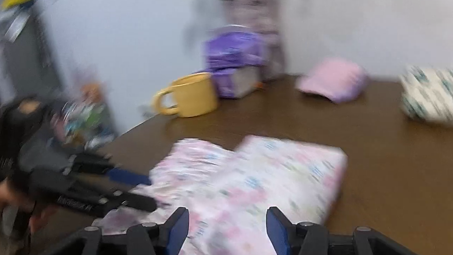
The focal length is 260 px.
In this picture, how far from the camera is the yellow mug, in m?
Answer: 0.554
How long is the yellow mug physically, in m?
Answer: 0.147
